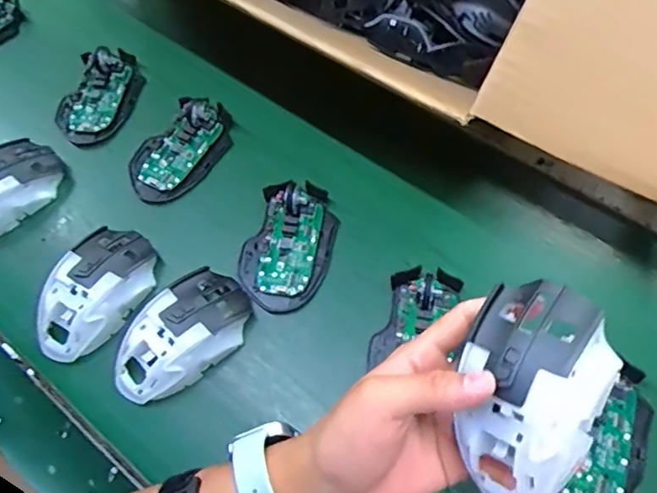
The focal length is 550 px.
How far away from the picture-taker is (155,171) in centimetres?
51.3

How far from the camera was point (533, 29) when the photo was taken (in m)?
0.327

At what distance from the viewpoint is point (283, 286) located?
451mm

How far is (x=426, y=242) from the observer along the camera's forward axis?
444 millimetres

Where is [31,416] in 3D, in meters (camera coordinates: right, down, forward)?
(-0.230, 0.131, 0.433)

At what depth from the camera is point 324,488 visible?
290 millimetres

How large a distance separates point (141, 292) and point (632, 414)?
0.383m

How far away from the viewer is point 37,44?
692 mm

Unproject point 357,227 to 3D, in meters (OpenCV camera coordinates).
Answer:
(0.025, -0.016, 0.469)

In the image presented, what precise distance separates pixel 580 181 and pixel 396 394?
318 mm

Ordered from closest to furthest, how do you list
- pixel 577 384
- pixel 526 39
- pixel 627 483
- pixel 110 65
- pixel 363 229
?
pixel 577 384, pixel 526 39, pixel 627 483, pixel 363 229, pixel 110 65

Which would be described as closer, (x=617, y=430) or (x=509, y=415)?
(x=509, y=415)

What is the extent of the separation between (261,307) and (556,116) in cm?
25.9

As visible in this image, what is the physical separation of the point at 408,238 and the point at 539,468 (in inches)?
8.83

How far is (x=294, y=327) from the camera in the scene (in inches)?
17.40

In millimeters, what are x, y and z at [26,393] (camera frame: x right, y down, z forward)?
(-237, 115, 439)

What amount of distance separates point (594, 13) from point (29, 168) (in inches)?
18.77

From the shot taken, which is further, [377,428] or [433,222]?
[433,222]

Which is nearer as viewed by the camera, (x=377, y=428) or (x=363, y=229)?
(x=377, y=428)

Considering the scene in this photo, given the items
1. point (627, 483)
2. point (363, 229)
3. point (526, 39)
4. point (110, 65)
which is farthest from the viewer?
point (110, 65)

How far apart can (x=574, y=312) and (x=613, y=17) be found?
0.619 feet

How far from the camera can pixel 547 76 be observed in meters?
0.340

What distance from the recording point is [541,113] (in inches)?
13.72
